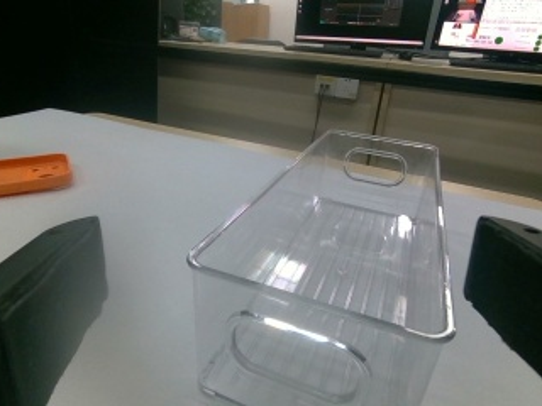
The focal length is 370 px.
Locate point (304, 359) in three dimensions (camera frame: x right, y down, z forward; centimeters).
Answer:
(1.3, 6.2, 14.5)

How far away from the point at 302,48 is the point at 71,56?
100.6 cm

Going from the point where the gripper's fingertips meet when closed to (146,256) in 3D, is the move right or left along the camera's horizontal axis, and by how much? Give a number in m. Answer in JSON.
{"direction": "left", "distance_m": 0.096}

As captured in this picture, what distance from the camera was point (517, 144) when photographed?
1363mm

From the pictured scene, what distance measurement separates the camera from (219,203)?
0.357 meters

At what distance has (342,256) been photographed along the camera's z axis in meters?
0.290

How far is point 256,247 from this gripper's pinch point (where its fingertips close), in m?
0.113

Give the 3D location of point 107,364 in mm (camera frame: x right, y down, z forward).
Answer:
(-84, 83, 183)

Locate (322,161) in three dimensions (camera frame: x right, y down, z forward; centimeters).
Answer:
(4.8, -3.9, 35.3)

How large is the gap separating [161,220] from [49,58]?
1.396 meters

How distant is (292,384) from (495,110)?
1.485 metres

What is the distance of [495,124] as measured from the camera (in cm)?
136.2

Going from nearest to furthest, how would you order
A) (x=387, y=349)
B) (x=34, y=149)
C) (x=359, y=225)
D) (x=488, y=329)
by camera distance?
(x=387, y=349)
(x=488, y=329)
(x=359, y=225)
(x=34, y=149)

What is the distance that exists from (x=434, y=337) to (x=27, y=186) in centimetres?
37.4

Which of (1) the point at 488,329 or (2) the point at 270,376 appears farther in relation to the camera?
(1) the point at 488,329

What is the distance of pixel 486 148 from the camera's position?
1.406 meters

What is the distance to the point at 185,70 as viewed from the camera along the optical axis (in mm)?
1688

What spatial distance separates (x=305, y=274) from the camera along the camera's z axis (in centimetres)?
26.6

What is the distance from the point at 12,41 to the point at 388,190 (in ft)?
4.559

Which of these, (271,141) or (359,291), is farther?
(271,141)

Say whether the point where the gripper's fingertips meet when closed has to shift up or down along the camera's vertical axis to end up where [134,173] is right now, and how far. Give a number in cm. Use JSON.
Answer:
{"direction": "up", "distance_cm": 4.0}

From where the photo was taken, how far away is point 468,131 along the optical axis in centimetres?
140.4

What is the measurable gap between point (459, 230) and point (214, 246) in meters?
0.271

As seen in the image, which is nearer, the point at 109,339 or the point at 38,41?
the point at 109,339

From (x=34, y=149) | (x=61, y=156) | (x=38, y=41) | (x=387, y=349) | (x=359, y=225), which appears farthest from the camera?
(x=38, y=41)

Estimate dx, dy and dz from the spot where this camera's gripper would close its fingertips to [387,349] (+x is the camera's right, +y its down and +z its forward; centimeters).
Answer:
(3.7, 4.4, 1.4)

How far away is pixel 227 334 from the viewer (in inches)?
6.04
